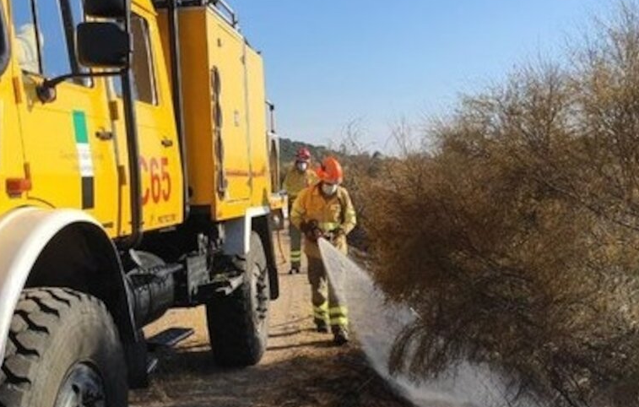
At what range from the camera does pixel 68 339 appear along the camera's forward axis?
345cm

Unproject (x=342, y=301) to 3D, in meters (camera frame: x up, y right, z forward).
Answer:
(-0.97, 0.23, 8.96)

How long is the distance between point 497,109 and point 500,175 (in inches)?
22.4

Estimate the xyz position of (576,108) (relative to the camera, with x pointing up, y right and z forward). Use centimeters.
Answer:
(64, 174, 612)

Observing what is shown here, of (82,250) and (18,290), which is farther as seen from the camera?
(82,250)

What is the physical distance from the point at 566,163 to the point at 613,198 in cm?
39

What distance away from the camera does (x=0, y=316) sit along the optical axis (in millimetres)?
2920

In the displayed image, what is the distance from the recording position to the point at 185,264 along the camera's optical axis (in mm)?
6297

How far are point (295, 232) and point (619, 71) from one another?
8247 millimetres

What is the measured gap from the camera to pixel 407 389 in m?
7.26

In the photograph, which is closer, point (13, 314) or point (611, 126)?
point (13, 314)

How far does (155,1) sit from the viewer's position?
6289mm

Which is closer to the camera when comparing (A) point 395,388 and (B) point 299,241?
(A) point 395,388

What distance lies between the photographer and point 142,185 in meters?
5.05

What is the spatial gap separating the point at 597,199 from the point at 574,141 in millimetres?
438

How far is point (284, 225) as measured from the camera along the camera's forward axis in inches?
405

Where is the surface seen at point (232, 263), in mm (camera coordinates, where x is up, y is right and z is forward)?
(-486, -709, 7327)

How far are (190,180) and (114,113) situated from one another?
5.30 ft

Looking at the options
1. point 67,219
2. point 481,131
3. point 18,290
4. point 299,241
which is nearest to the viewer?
point 18,290

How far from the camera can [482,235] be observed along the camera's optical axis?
6.26 meters

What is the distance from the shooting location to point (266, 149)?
352 inches

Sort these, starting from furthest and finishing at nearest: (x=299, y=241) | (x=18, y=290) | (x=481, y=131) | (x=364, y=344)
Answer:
(x=299, y=241) > (x=364, y=344) > (x=481, y=131) > (x=18, y=290)

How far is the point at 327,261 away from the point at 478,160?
288 centimetres
